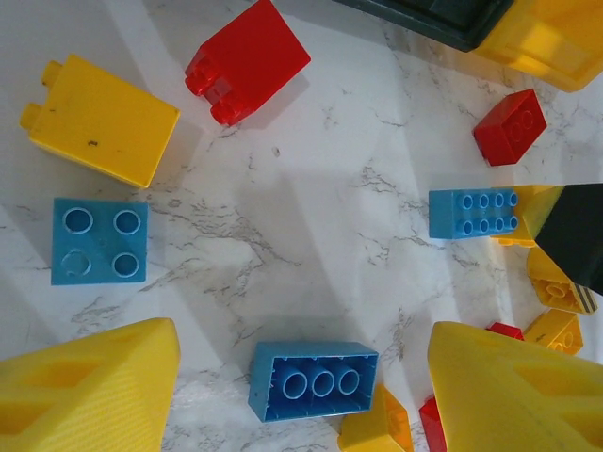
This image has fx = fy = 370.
### For a person facing the camera, which one is on their right, the yellow brick at (97, 121) or the blue brick at (302, 380)?
The yellow brick.

### If a finger tracing straight across the picture must touch the blue brick at (302, 380) before the yellow brick at (97, 121), does it start from the right or left?
Right.

### Suppose you tipped the photo onto its side so its top edge faced right. Which of the blue brick at (302, 380) or the yellow brick at (97, 121) would sit nearer the right edge?
The yellow brick.

